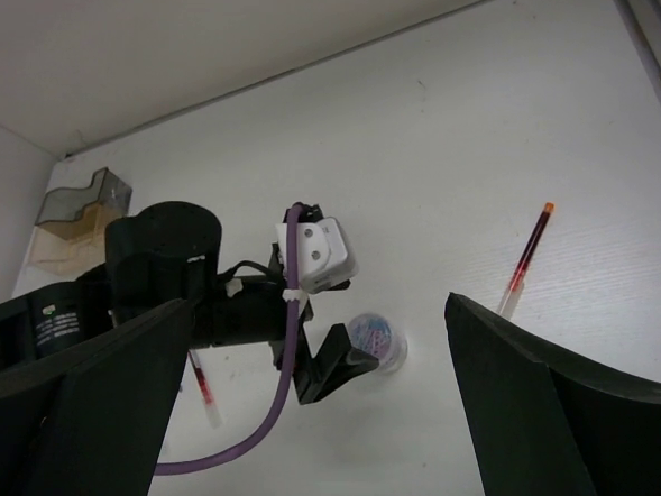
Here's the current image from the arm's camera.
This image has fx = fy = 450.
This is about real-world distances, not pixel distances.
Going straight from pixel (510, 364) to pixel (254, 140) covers 28 inches.
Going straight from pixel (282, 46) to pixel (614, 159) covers 21 inches.
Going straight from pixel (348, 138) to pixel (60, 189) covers 22 inches.
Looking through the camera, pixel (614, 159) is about 19 inches away.
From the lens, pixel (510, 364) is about 4 inches away.
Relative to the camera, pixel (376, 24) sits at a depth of 28 inches.
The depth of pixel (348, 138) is 26 inches.
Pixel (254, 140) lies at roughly 29 inches from the camera.
